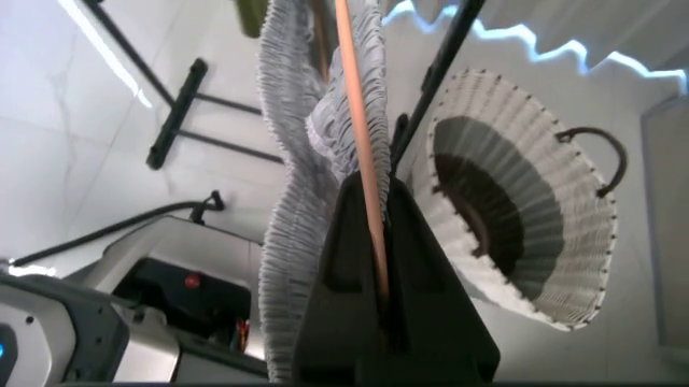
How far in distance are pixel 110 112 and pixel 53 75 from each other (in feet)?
0.82

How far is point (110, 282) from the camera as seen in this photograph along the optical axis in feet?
2.47

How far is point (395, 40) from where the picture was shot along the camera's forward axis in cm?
127.4

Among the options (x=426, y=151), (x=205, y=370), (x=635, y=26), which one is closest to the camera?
(x=205, y=370)

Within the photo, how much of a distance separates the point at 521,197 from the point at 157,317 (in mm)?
875

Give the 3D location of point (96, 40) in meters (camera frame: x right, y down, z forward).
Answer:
(-0.874, -0.546, 1.206)

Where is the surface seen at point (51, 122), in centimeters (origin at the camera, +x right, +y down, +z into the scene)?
(-95.4, -23.7, 111.1)

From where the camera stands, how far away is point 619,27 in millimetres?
1137

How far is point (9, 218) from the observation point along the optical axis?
101.1cm

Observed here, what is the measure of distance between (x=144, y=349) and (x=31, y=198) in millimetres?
1059

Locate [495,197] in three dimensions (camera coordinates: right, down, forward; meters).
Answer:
(0.436, 0.008, 0.988)

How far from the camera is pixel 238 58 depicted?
4.017 feet

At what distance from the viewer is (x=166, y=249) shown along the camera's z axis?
2.566 ft

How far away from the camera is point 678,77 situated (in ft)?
4.30

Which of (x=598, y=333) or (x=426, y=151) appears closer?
(x=426, y=151)

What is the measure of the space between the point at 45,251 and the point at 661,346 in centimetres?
183.9

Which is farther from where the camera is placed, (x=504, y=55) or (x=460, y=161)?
(x=504, y=55)

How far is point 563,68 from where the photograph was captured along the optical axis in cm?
130.4

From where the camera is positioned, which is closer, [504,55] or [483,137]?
[483,137]

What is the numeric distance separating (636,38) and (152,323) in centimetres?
161.0

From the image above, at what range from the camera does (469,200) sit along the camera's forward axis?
3.379 ft

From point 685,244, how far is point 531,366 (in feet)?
1.94

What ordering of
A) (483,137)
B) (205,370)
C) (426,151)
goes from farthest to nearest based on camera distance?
(483,137) > (426,151) > (205,370)
